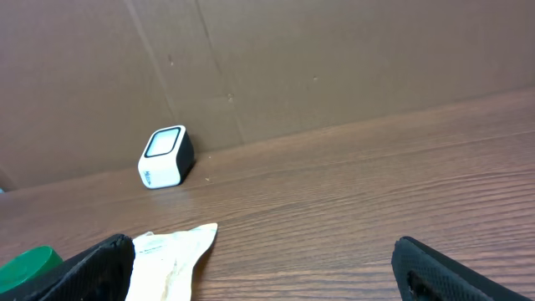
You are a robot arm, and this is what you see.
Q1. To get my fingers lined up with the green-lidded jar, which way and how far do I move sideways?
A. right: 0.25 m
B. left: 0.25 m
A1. B

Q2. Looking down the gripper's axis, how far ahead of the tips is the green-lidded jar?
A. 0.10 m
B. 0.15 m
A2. B

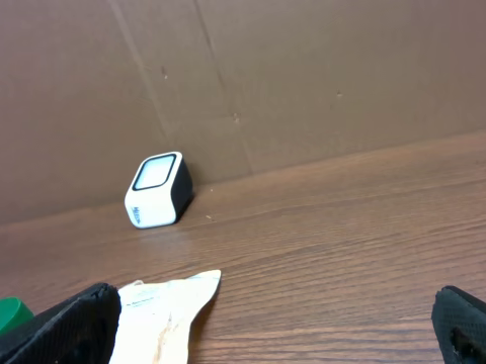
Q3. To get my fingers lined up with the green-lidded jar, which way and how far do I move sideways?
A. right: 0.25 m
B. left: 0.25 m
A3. B

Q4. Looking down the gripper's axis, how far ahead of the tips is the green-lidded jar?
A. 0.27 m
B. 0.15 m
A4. B

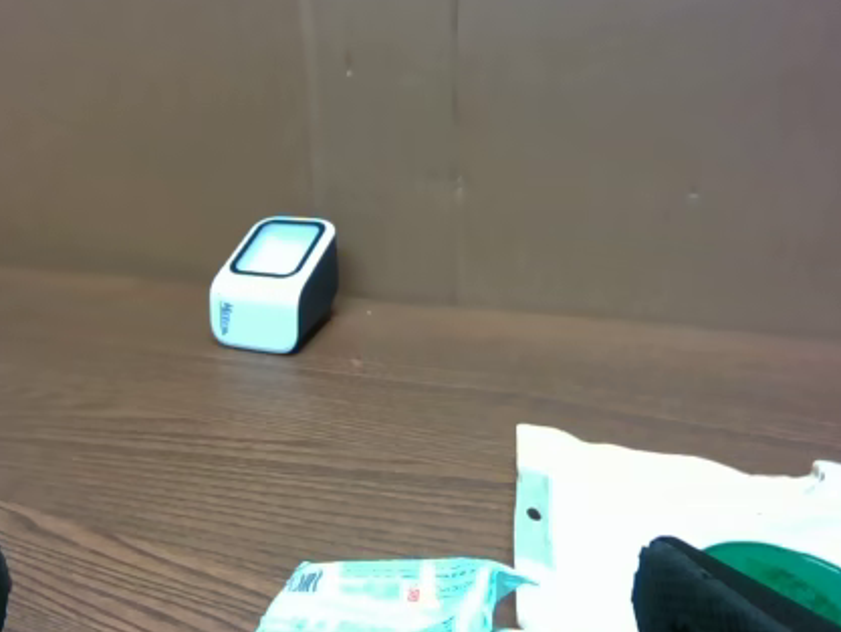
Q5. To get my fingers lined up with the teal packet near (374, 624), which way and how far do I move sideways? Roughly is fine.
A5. Right: 0.02 m.

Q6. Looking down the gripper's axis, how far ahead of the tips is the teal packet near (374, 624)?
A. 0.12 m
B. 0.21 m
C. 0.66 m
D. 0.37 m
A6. A

